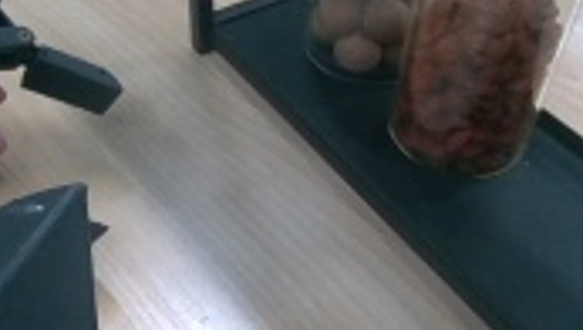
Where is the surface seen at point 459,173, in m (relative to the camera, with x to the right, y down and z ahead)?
(0.071, 0.004, 0.310)

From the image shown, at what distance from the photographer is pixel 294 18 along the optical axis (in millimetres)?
391

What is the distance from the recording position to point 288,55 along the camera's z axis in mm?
370

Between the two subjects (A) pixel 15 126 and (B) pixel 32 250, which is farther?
(A) pixel 15 126

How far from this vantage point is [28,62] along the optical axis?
300 mm

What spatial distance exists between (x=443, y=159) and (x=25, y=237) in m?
0.244

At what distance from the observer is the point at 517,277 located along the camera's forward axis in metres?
0.282

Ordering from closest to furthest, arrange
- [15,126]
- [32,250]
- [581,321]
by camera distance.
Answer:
[32,250] → [581,321] → [15,126]

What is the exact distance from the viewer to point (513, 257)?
0.289m

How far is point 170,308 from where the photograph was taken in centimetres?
27.7

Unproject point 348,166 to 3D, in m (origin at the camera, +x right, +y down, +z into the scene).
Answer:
(0.025, 0.001, 0.320)

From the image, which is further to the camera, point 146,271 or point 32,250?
point 146,271

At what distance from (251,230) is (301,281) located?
1.29 inches

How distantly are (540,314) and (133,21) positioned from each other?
26.3cm

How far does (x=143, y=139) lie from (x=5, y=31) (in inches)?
3.15

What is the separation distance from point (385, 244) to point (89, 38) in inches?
7.91

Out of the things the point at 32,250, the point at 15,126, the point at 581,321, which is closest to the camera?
the point at 32,250

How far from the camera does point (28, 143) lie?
1.112ft

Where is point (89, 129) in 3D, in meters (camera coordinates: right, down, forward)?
(-0.095, -0.017, 0.346)

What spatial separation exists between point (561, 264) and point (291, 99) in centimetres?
14.1

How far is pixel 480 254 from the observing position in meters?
0.289

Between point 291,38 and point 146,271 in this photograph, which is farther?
point 291,38

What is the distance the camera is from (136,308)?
0.277 meters
